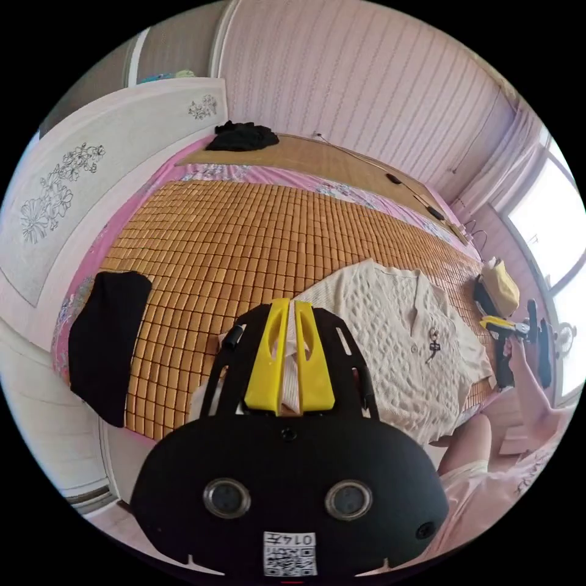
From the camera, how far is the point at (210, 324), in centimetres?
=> 33.5
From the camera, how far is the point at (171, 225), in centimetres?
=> 44.1
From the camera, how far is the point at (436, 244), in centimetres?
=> 70.3
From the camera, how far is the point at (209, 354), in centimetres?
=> 30.8
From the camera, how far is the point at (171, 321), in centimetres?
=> 31.9
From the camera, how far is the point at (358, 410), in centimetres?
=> 5.7
